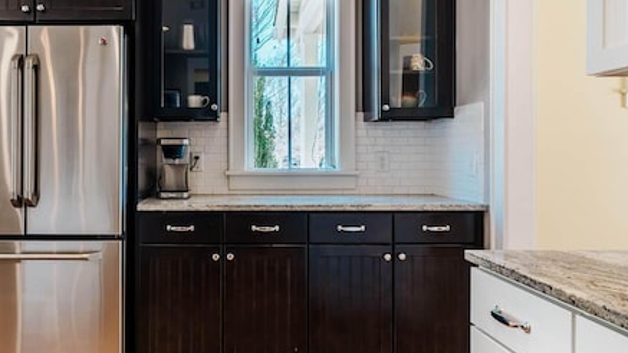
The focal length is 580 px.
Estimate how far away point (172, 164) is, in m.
3.22
